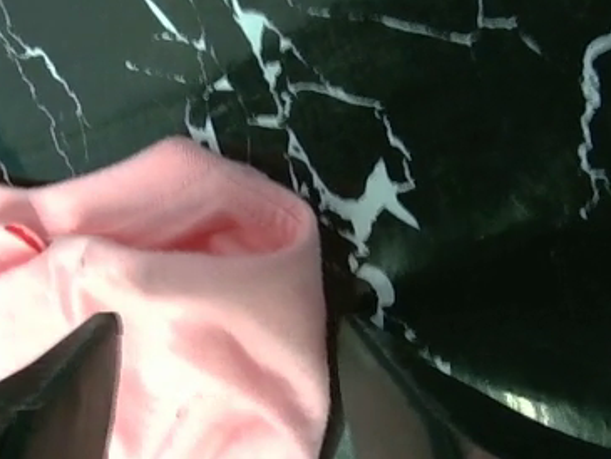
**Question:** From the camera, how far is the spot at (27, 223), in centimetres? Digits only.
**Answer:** 19.2

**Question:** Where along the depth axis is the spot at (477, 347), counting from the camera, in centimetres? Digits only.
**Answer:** 13.8

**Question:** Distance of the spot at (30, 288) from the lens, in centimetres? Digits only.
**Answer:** 19.6

